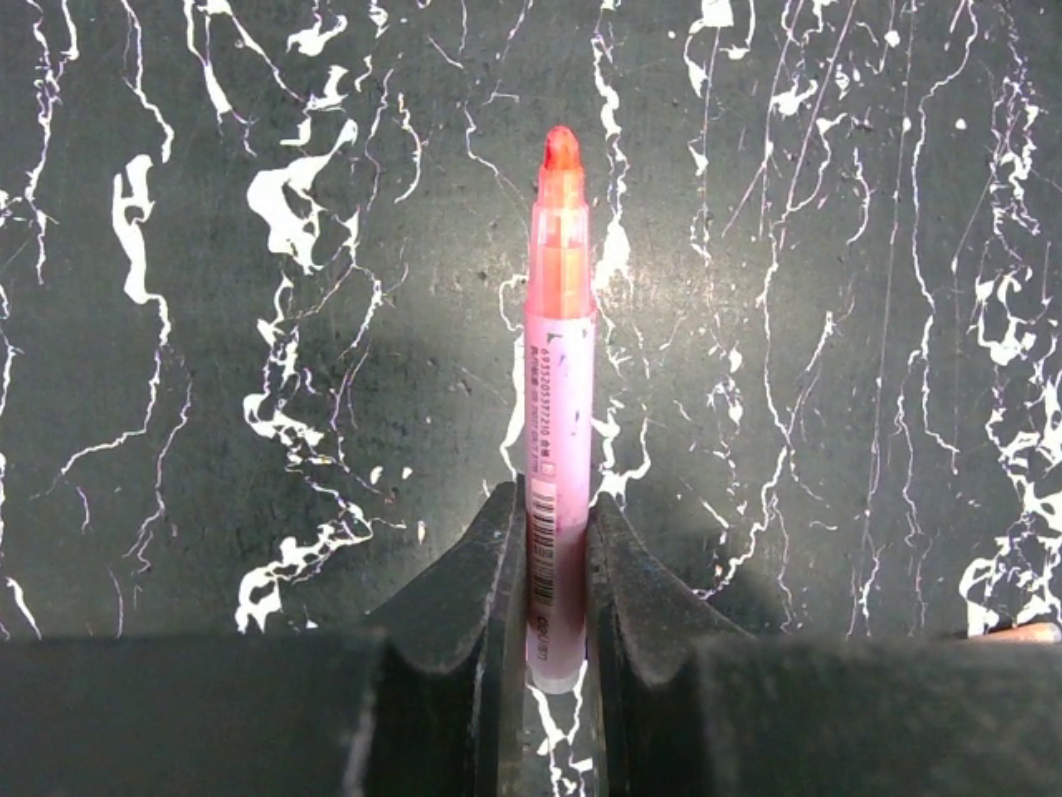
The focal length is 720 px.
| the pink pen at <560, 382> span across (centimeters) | 1.0 |
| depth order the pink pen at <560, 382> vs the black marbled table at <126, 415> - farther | black marbled table |
